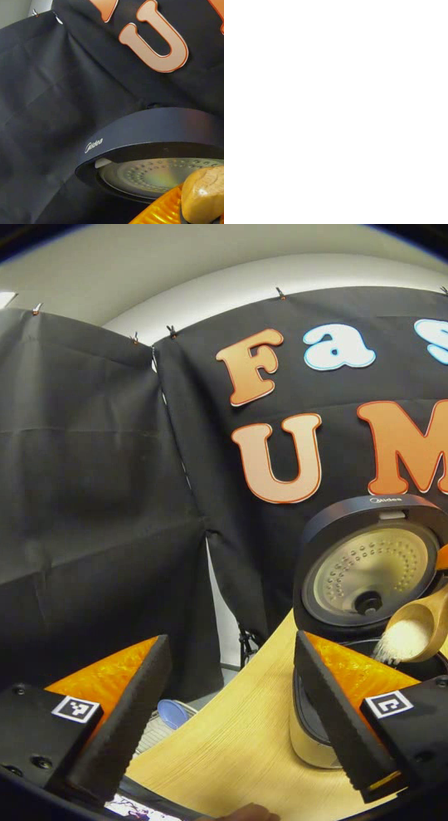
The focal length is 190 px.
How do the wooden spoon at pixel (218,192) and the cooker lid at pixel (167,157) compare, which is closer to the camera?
wooden spoon

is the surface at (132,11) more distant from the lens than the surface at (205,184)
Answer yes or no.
yes

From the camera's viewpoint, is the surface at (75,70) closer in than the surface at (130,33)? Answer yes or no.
no

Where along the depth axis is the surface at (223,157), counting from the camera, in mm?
115

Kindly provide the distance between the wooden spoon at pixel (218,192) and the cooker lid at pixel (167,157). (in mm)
57

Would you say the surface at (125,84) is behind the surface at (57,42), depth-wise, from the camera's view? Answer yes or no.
no

